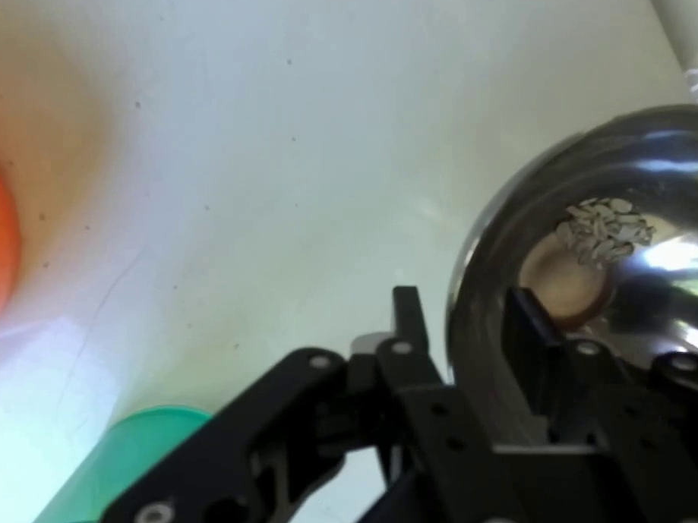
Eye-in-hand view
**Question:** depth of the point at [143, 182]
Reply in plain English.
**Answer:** Its depth is about 194 mm.

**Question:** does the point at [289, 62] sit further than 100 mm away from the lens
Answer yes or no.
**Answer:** Yes.

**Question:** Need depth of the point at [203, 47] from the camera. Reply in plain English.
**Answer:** 185 mm.

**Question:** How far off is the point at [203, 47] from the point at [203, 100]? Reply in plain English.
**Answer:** That's roughly 17 mm.

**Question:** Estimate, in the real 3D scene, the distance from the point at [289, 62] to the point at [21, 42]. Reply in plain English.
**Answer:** My estimate is 85 mm.

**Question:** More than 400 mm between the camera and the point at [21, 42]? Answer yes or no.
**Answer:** No.

